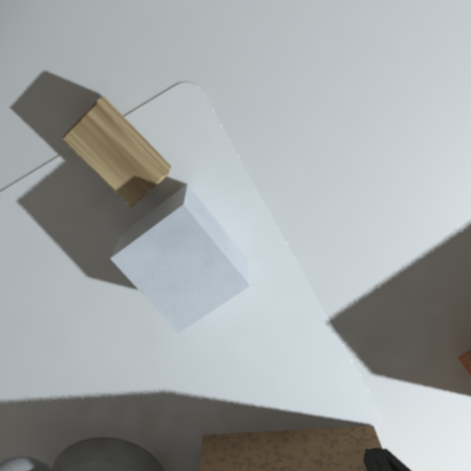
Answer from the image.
For alignment with the block at <116, 151>, how should the TCP move sideways and vertically in the tool frame? A rough figure will do. Answer: left by 0.03 m, then up by 0.05 m
For alignment with the point at <426, 81>, how should the TCP move sideways and vertically in the tool frame? A rough figure will do. Answer: right by 0.10 m, then up by 0.08 m
For alignment with the point at <116, 23>, how should the TCP move sideways and vertically in the tool frame? A rough figure will do. Answer: left by 0.03 m, then up by 0.10 m
Quick sanity check: is the point at <225, 293> closer than 0.05 m to the end effector tips? (yes/no) Answer: no
What's the along-axis gap between the gripper tips and the block at <116, 151>? A rough figure will do. Answer: 0.12 m
